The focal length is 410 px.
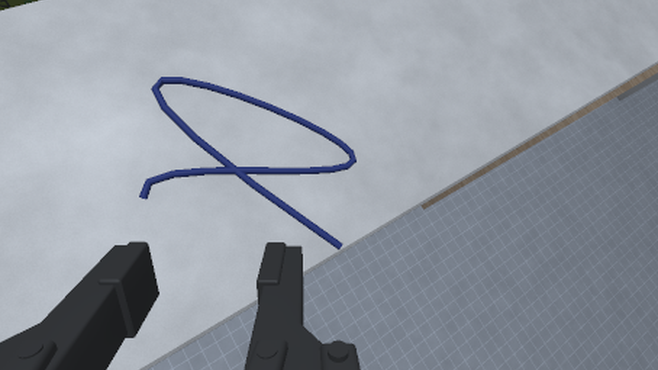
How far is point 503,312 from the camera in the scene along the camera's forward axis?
120.3 centimetres

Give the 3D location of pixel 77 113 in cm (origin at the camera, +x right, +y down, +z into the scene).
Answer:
(-15.0, -4.2, 24.5)

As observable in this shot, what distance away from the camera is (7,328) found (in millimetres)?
204

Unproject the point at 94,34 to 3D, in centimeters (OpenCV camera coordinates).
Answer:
(-15.1, -9.7, 26.4)

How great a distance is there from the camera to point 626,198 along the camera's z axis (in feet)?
4.82

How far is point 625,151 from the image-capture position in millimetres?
1544

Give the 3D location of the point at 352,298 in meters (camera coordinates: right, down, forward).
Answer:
(0.065, 0.307, 1.109)

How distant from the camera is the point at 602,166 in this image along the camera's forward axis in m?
1.49

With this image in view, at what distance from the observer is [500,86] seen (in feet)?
1.10

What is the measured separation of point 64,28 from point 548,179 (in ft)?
4.86

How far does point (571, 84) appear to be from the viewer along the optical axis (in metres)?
0.36

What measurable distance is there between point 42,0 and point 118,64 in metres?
0.06

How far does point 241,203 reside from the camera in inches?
9.91

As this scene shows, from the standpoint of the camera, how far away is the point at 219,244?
9.49 inches
